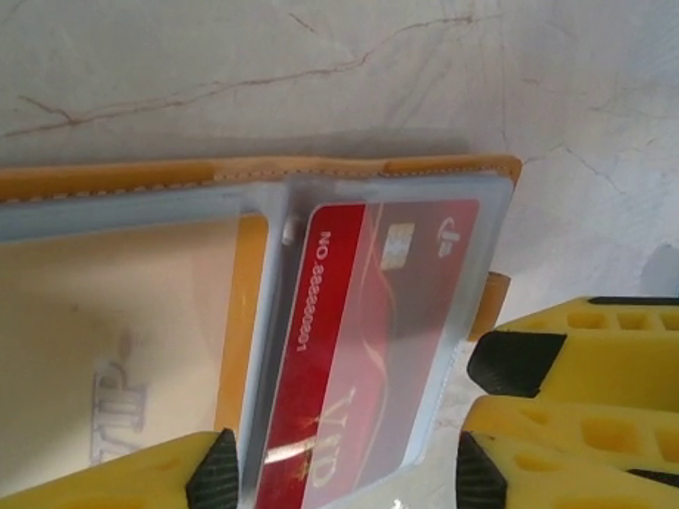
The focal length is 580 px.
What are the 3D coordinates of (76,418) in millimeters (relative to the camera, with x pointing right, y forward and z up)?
(-43, 95, -27)

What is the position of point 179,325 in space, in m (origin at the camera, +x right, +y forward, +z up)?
(-0.028, 0.102, -0.012)

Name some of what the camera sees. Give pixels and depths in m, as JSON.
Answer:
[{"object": "beige card", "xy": [71, 345], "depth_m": 0.089}, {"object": "red VIP credit card", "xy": [366, 331], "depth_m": 0.136}]

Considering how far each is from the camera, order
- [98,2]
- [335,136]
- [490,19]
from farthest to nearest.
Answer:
[490,19]
[335,136]
[98,2]

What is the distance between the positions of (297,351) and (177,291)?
0.113 feet

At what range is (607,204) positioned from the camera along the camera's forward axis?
0.26m

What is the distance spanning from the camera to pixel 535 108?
0.587 feet

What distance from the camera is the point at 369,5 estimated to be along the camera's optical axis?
0.374ft

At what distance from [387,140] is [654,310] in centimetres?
8.9

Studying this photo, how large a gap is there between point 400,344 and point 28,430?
8.7cm

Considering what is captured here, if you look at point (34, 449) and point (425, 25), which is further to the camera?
point (425, 25)

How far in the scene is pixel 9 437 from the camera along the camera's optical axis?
0.290 feet

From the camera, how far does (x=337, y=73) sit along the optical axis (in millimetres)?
115

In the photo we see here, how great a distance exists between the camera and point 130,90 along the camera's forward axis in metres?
0.09

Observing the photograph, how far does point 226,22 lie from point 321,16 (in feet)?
0.07

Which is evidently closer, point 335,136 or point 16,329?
point 16,329

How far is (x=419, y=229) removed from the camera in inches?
5.28

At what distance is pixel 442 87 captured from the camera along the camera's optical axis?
0.14 m
